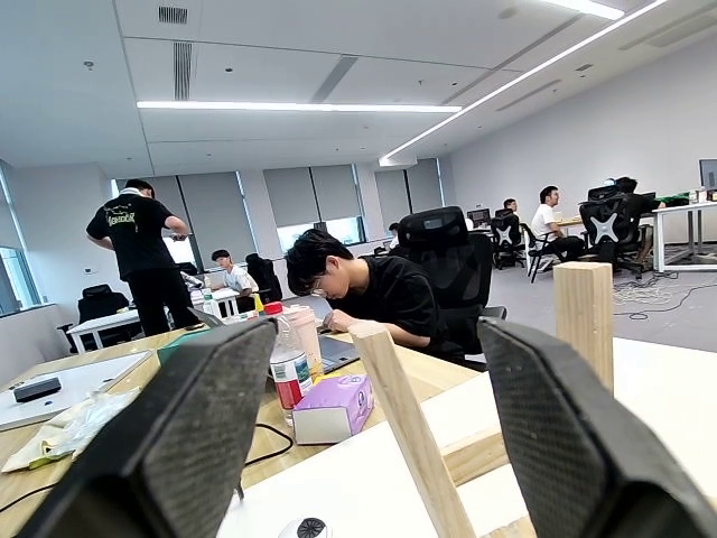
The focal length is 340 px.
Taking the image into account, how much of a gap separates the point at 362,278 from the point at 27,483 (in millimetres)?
867

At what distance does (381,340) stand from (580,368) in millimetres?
97

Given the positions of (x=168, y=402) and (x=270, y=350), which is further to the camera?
(x=270, y=350)

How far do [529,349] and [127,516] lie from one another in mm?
74

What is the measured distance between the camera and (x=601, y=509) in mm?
50

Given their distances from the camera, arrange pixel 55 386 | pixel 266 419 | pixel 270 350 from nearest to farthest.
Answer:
pixel 270 350 < pixel 266 419 < pixel 55 386

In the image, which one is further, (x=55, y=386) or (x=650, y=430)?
(x=55, y=386)

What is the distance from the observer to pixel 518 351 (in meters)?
0.072

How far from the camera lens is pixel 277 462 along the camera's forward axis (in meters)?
0.440

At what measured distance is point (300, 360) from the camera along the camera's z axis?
1.907 ft

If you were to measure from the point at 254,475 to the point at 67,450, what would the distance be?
0.359 m

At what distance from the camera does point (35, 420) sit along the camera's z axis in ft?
2.197

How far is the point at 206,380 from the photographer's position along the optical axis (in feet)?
0.209

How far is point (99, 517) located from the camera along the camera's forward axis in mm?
47

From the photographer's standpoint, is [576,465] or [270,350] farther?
[270,350]

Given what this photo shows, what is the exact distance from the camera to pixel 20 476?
48.5cm

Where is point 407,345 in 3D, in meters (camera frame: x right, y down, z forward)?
(0.122, 0.159, 1.083)

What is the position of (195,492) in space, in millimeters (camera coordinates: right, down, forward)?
(-30, 34, 59)

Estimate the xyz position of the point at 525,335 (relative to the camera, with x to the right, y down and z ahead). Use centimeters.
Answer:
(3.5, 0.9, 7.5)

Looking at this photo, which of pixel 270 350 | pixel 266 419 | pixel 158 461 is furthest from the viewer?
pixel 266 419

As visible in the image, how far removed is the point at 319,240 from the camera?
1.049 metres

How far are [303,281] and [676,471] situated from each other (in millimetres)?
1042
